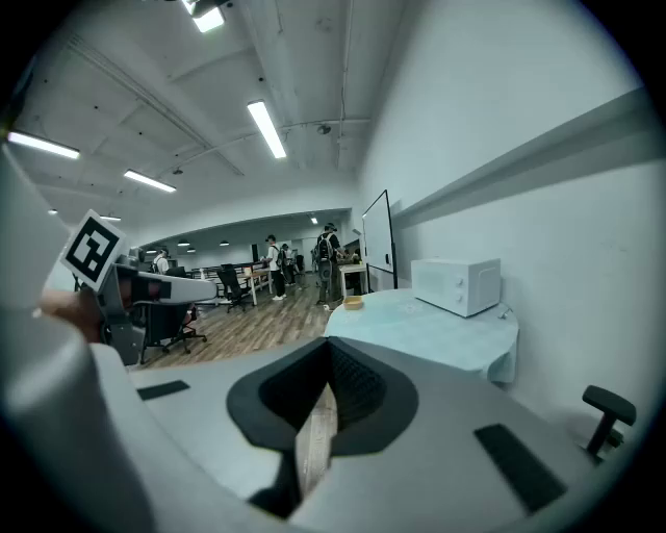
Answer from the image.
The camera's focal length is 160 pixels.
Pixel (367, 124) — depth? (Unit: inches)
78.0 in
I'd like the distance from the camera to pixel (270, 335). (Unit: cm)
210.2 cm
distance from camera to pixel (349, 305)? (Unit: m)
0.955 m
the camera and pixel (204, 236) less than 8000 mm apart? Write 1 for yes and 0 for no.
1
